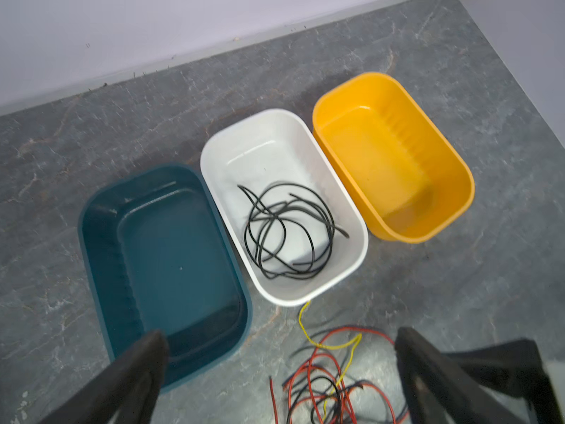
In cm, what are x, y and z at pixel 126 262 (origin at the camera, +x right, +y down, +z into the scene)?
(-22.7, 6.9, 34.1)

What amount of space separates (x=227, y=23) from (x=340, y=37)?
0.23m

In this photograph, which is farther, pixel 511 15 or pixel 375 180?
pixel 511 15

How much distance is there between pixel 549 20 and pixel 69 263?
91.2 centimetres

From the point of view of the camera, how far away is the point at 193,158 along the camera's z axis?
1.291 feet

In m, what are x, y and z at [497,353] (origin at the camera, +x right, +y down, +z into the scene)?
(0.180, 0.110, 0.207)

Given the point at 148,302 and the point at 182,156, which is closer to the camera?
the point at 148,302

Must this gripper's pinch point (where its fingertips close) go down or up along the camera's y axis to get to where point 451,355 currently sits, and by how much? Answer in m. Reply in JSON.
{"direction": "down", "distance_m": 0.074}

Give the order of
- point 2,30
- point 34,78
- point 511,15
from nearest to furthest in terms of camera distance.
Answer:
point 2,30, point 34,78, point 511,15

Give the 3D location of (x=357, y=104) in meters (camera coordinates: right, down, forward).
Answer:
(0.134, -0.180, 0.429)

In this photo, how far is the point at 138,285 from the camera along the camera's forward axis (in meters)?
0.34

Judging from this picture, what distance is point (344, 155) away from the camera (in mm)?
412

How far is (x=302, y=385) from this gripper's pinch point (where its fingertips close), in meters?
0.29

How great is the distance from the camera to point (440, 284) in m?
0.38

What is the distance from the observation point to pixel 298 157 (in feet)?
1.30

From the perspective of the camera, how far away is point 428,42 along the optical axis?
1.638ft

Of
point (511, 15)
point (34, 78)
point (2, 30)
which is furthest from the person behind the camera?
point (511, 15)

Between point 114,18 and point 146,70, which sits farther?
point 146,70

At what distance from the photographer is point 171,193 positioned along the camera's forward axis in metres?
0.37

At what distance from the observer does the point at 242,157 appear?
0.39 metres

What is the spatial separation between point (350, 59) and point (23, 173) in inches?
23.55

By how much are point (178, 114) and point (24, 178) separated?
256mm

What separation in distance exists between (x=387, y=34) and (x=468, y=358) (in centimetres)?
54.4

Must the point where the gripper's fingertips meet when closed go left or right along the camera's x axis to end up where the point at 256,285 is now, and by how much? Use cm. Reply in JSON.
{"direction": "left", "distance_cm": 2.8}

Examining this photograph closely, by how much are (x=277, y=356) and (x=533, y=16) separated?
29.35 inches

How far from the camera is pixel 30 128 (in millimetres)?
385

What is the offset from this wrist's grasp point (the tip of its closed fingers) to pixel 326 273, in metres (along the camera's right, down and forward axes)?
(0.065, 0.032, 0.246)
